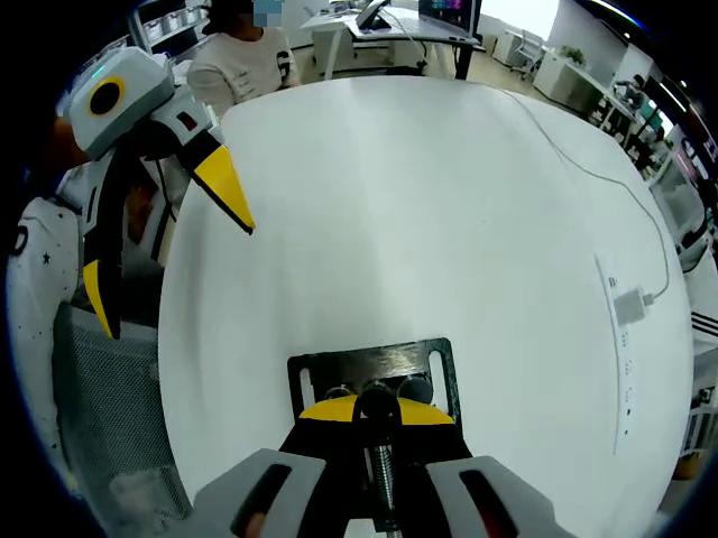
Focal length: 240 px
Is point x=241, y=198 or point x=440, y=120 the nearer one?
Point x=241, y=198
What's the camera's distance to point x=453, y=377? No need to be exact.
About 18cm
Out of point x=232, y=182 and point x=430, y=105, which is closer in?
Point x=232, y=182
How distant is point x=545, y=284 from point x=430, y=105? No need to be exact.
About 33cm
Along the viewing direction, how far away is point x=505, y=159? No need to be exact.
About 27cm
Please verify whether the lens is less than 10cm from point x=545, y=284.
No
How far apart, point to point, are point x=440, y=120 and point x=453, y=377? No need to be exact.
About 35cm
